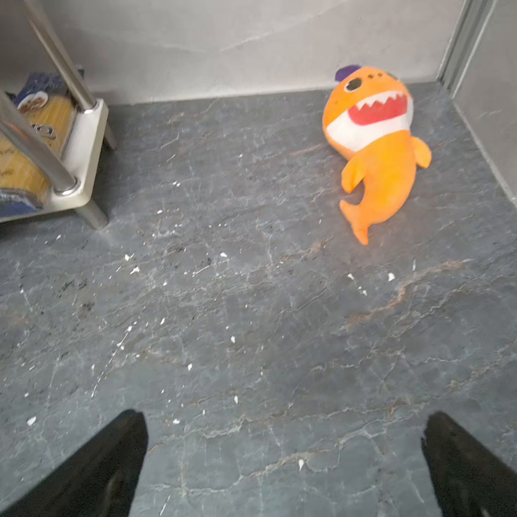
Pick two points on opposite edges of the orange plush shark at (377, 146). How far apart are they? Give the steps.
Real span ≈ 19.4 cm
Edges: (361, 67), (392, 215)
Apparent span = √((392 − 361)² + (215 − 67)²) = 151 px
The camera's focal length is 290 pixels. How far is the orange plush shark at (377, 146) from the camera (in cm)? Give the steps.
Depth = focal length × real span / apparent span = 290 × 19.4 / 151 = 37.3 cm
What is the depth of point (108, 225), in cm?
40.4
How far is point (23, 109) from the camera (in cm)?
38.1
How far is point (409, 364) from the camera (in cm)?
29.4
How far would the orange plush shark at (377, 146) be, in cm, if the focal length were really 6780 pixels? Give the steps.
Depth = focal length × real span / apparent span = 6780 × 19.4 / 151 = 871.1 cm
